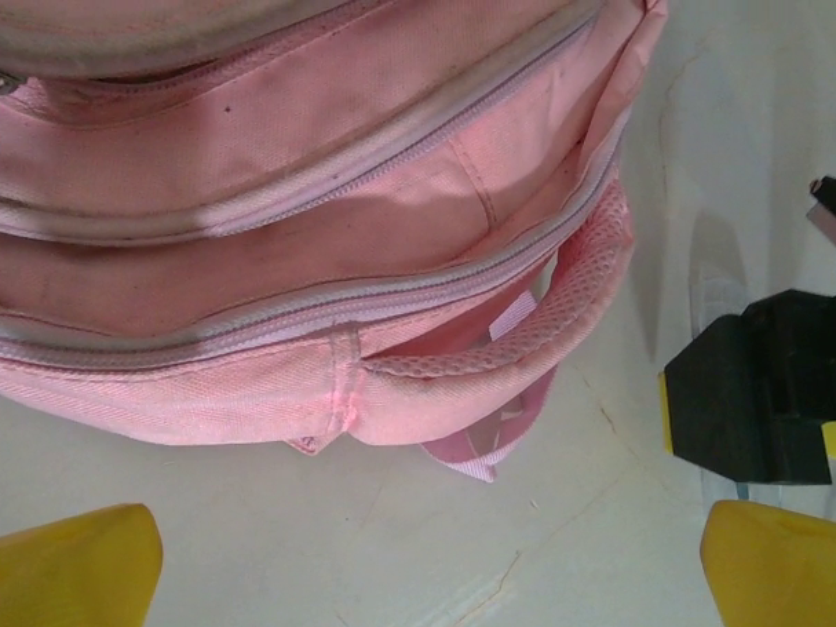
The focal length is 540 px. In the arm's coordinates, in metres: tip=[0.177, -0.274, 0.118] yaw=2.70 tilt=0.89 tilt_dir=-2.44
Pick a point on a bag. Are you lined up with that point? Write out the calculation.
Bag: at (287, 234)
Where the gripper would land if lowered straight down: (288, 528)
Offset right in the picture ≈ -0.021 m
Offset up in the picture ≈ 0.073 m
Picture right, in the arm's axes = (cos(yaw), sin(yaw)) = (cos(2.70), sin(2.70)) = (-0.904, 0.427)
Picture up, in the arm's axes = (-sin(yaw), cos(yaw)) = (-0.427, -0.904)
Move = offset right × picture right + offset up × picture up = -0.021 × (-0.904, 0.427) + 0.073 × (-0.427, -0.904) = (-0.012, -0.075) m
New position = tip + move = (0.177, -0.274) + (-0.012, -0.075) = (0.165, -0.349) m
Distance to move = √((-0.012)² + (-0.075)²) = 0.076 m
Lined up (within 0.02 m)? 0.076 ≥ 0.02, so no
